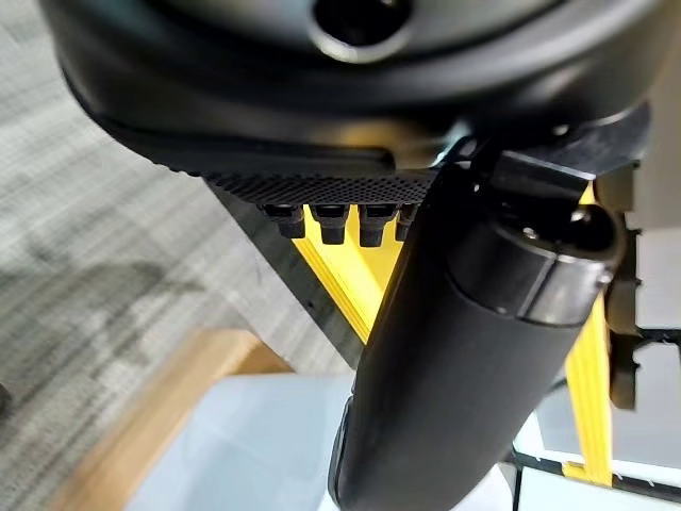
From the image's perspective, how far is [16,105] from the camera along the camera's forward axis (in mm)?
451

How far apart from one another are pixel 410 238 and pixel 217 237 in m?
0.660

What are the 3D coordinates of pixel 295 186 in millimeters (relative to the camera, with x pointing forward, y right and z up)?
(86, -16, 23)

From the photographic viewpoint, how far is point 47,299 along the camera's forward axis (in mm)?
470

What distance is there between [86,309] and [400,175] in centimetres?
61.1

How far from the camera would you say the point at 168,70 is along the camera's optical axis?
4.5 centimetres

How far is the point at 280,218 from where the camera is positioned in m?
0.134

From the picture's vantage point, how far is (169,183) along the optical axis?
0.598m

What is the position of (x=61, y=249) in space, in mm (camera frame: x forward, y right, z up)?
(484, -439, 36)

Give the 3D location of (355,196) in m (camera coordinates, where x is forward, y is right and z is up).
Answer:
(0.086, 0.001, 0.020)

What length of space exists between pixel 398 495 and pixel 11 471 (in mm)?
622

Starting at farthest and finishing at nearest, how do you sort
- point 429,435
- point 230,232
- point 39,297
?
point 230,232
point 39,297
point 429,435

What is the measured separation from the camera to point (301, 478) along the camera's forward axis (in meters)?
0.238

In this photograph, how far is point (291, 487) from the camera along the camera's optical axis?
24.0 centimetres

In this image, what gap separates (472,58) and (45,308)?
633 mm

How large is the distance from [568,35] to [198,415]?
0.454m

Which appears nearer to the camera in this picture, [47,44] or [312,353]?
[47,44]

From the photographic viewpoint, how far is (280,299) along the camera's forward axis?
0.766m

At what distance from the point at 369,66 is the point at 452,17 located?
12mm

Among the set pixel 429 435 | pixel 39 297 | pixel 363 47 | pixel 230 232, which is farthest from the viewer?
pixel 230 232

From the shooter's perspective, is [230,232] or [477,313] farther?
[230,232]

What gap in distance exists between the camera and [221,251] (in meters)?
0.663

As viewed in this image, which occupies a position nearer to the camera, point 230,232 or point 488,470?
point 488,470
